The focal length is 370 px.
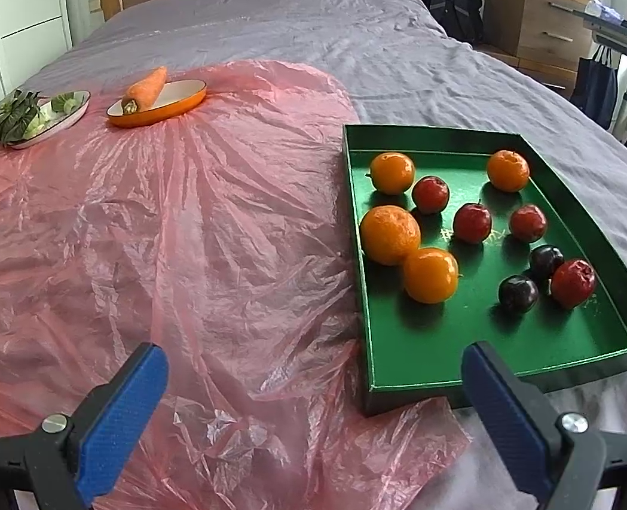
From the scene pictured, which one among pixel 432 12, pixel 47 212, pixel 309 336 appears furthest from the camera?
pixel 432 12

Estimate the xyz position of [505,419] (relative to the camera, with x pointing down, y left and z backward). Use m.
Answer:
(0.042, -0.048, -0.076)

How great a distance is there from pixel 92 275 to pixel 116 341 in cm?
7.6

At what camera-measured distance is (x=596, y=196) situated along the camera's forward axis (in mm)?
319

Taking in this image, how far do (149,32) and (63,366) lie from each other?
1332 millimetres

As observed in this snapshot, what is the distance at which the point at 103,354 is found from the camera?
20.4 centimetres

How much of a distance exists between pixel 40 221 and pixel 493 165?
1.554 feet

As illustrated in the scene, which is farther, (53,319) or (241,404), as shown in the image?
(53,319)

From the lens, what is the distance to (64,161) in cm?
39.6

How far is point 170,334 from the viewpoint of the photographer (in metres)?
0.215

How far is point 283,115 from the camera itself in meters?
0.450

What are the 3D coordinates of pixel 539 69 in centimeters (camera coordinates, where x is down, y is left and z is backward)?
(-88.2, -109.3, -136.0)

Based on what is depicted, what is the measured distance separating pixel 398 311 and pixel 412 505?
0.125 meters

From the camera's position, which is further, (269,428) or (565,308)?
(565,308)

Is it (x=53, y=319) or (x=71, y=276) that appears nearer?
(x=53, y=319)

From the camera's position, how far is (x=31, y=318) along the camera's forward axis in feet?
0.727

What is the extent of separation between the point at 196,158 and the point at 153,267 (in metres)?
0.152

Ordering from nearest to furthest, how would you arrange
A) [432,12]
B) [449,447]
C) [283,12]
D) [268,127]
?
1. [449,447]
2. [268,127]
3. [283,12]
4. [432,12]

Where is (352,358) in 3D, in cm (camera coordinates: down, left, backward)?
(6.0, -2.2, -20.5)

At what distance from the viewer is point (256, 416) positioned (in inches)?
6.85

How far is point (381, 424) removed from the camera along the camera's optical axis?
0.169 metres

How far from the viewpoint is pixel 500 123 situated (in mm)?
458

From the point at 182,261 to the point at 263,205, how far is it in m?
0.085
